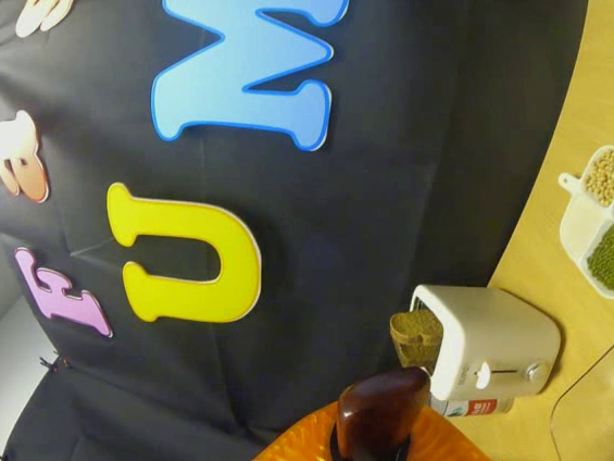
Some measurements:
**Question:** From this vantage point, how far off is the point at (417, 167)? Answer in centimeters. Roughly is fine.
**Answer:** 48 centimeters.

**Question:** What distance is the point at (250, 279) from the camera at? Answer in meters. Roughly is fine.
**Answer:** 0.62 meters.

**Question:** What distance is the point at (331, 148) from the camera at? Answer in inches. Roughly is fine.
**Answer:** 19 inches.

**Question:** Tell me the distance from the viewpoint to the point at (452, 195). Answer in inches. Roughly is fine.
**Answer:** 19 inches.

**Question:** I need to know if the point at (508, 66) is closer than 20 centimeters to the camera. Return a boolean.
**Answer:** False

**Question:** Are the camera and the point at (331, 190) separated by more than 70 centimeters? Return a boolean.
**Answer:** False

